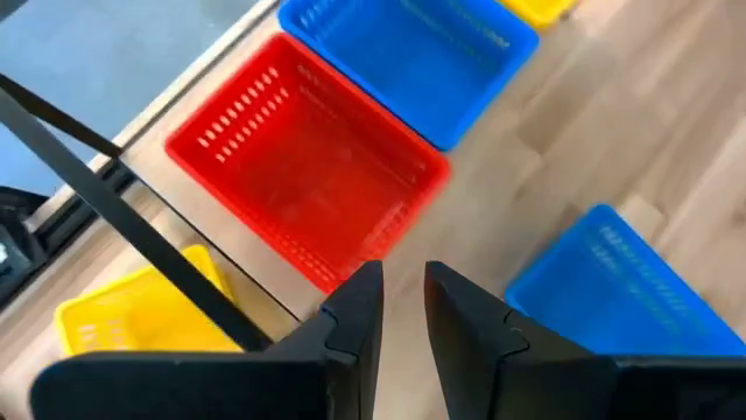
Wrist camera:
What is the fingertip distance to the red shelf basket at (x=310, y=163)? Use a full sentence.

The distance from the fingertips to the red shelf basket at (x=310, y=163) is 22.0 centimetres.

